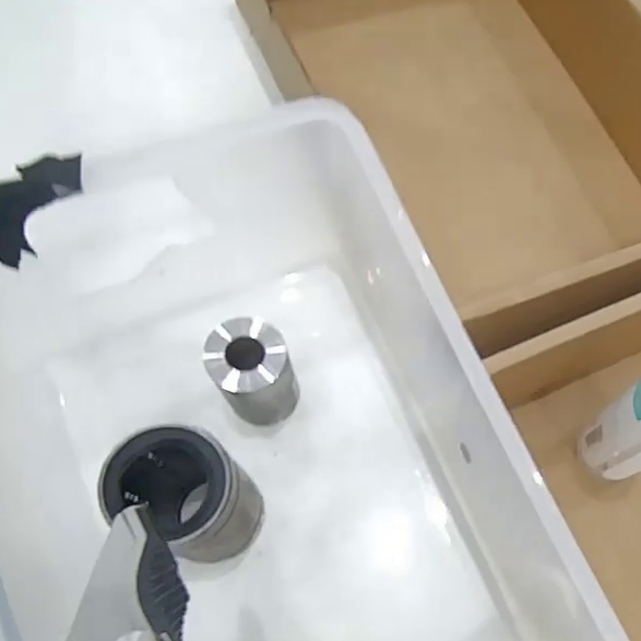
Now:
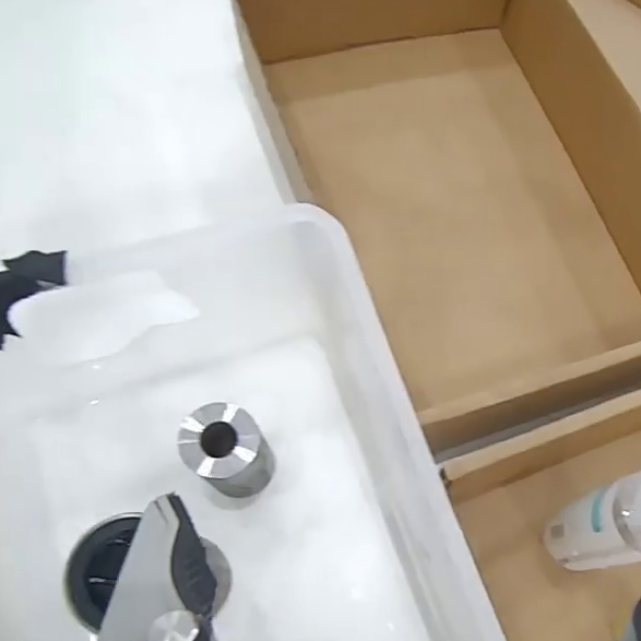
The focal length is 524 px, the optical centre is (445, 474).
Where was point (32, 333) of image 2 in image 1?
[48, 253]
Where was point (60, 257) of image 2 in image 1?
[75, 161]
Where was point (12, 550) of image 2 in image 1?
[37, 491]
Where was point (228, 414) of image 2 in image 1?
[254, 328]
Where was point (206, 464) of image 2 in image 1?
[233, 376]
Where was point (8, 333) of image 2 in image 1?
[24, 250]
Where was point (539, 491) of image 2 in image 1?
[571, 405]
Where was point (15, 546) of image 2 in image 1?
[40, 486]
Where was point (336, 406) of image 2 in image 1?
[358, 331]
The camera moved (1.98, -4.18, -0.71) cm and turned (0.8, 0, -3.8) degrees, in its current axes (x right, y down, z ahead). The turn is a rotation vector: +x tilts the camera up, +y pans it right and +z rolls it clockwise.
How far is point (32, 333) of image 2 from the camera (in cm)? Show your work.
In image 1: (48, 253)
Lens distortion: too large to triangulate
Depth ≈ 22.9 cm
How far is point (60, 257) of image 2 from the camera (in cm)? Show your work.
In image 1: (75, 161)
Lens distortion: too large to triangulate
Depth ≈ 20.6 cm
